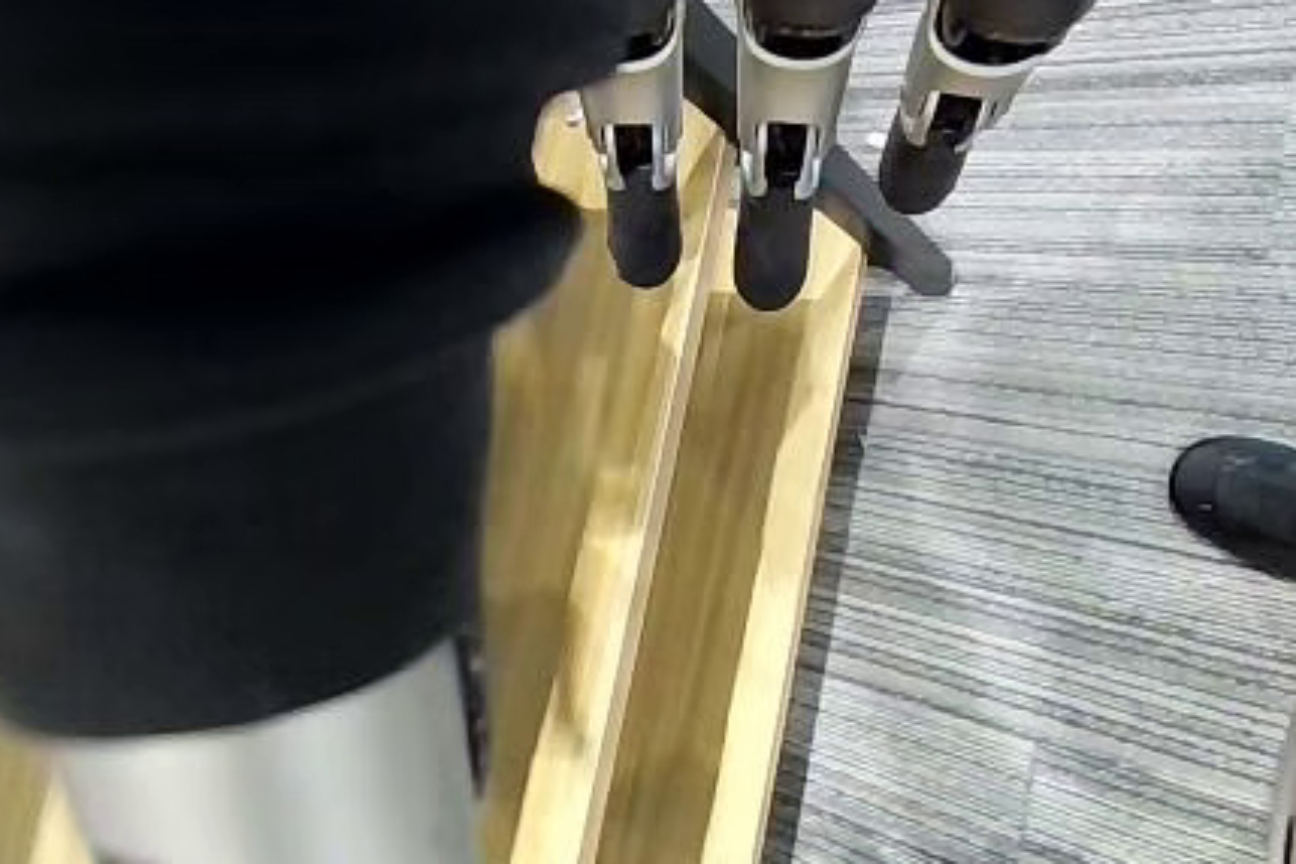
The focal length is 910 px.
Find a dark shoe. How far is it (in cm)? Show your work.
Pixel: (1282, 509)
Opposite edges: (1245, 562), (1285, 448)
Apparent span = √((1285 − 1245)² + (562 − 448)²) = 121 px
True span ≈ 6.4 cm
Depth = focal length × true span / apparent span = 910 × 6.4 / 121 = 48.1 cm
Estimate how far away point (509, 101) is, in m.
0.057
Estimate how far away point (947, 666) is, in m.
0.549
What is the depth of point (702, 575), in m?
0.526
